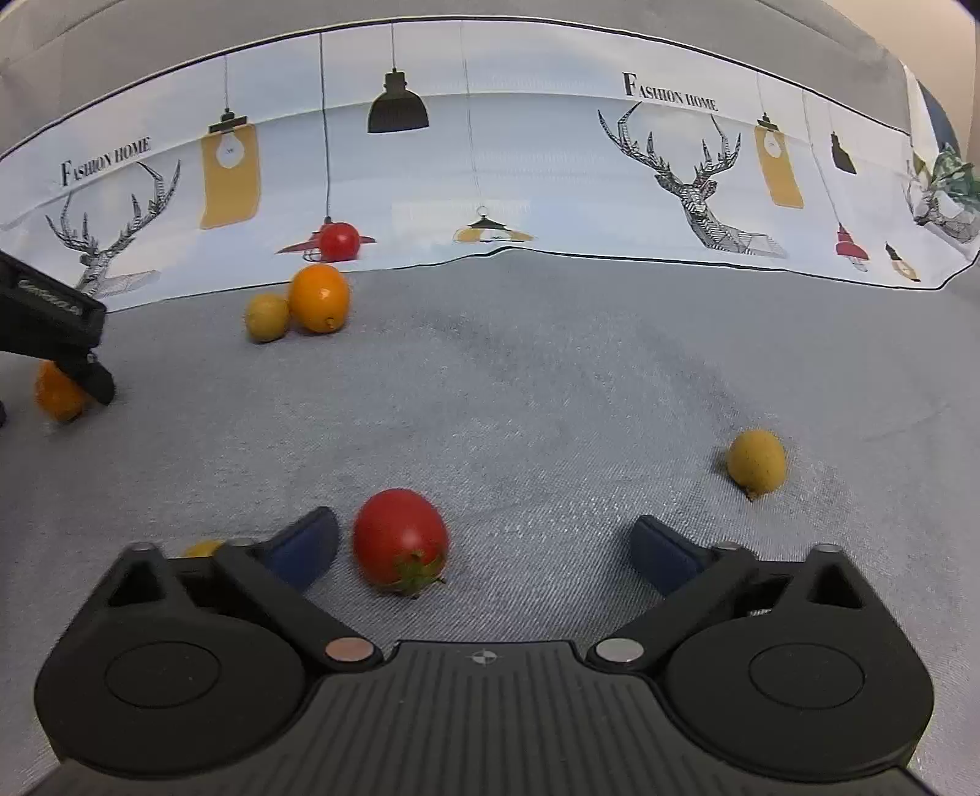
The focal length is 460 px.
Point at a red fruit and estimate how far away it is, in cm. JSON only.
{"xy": [399, 531], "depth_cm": 12.1}
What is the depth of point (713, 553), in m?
0.088
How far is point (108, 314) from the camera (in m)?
0.249
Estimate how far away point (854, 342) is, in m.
0.263
